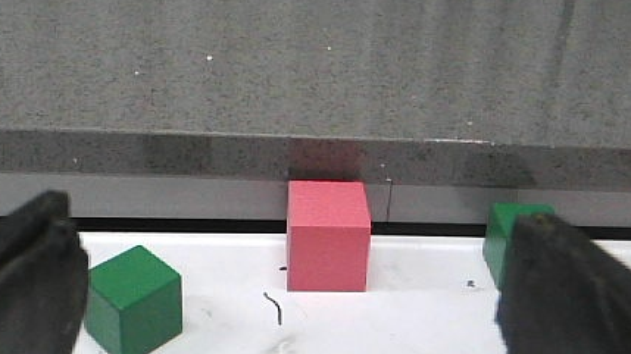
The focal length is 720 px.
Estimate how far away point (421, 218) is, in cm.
61.1
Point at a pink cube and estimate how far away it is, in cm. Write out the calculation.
Location: (328, 212)
Opposite edges: (328, 181), (328, 290)
Size in the image = 290 - 181 = 109 px
True size: about 8.2 cm
Depth = focal length * true size / size in the image = 720 * 8.2 / 109 = 54.2 cm
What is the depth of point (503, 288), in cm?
11.1
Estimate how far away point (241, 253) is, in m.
0.580
